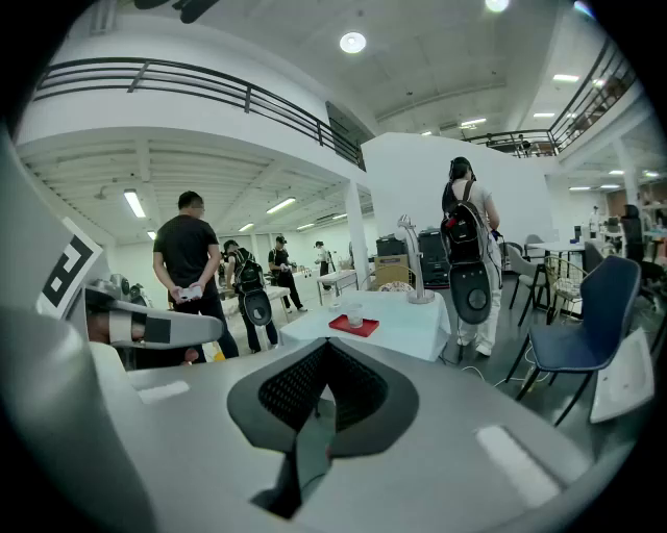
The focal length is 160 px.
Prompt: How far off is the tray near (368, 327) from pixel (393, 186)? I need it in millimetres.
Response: 3457 millimetres.

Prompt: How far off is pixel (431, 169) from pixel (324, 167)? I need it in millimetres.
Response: 2179 millimetres.

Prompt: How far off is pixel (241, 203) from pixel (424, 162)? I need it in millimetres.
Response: 4114 millimetres.

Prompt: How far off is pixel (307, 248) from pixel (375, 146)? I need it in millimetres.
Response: 4132 millimetres.

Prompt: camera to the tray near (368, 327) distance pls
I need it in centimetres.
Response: 59.3 centimetres.

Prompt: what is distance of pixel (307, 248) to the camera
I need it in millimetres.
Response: 6069 millimetres.

